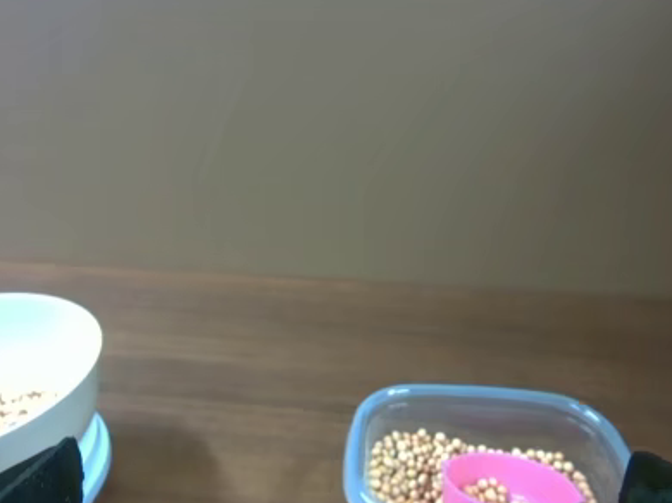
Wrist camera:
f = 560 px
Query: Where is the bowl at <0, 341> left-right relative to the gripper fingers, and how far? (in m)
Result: 0.250 meters left
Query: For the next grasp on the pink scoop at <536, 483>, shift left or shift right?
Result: Right
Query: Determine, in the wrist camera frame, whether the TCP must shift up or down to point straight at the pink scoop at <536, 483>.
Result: Down
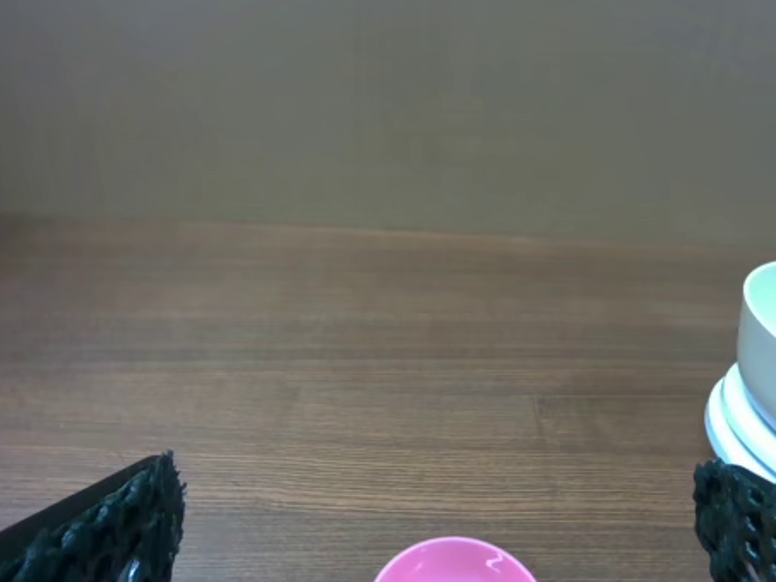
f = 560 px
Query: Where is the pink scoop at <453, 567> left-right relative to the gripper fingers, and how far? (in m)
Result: 0.001 meters right
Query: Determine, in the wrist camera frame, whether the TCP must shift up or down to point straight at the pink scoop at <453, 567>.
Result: Down
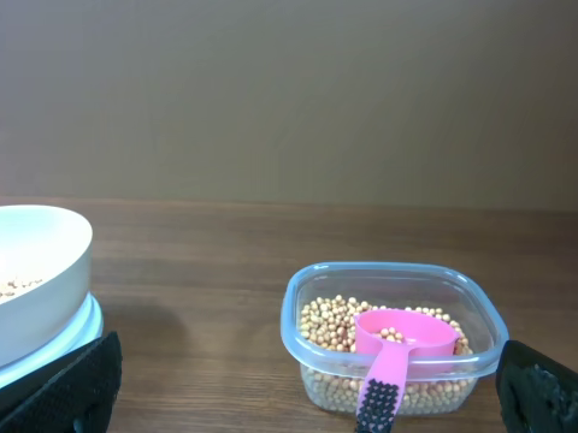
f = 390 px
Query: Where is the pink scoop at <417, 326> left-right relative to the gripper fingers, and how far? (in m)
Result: 0.087 meters right
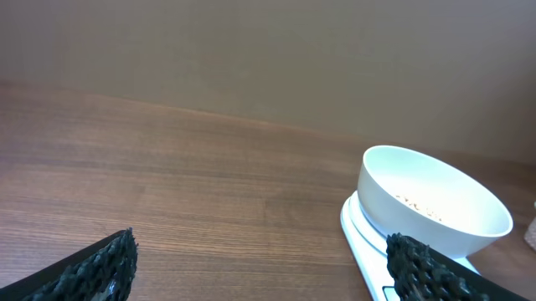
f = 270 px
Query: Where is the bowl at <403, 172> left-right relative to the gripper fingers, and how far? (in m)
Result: 0.196 meters right
